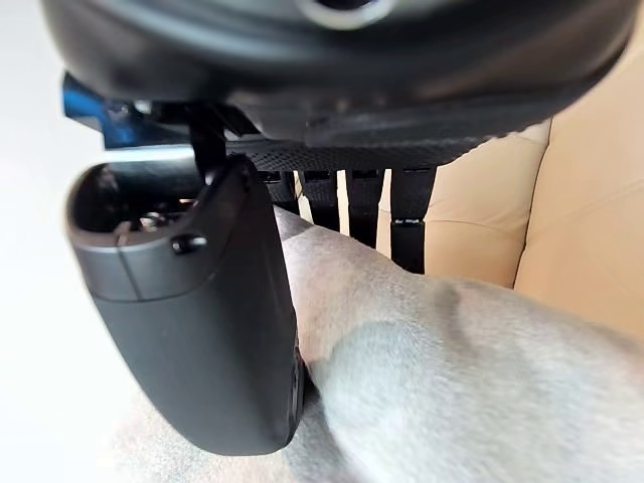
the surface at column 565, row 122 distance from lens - 44.9 cm
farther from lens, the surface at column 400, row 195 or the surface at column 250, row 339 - The surface at column 400, row 195
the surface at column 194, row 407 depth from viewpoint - 6.6 cm
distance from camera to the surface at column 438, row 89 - 5.0 cm
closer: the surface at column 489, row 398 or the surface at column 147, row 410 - The surface at column 489, row 398
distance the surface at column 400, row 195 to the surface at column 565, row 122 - 49.2 cm
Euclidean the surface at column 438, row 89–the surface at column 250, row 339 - 5.8 cm
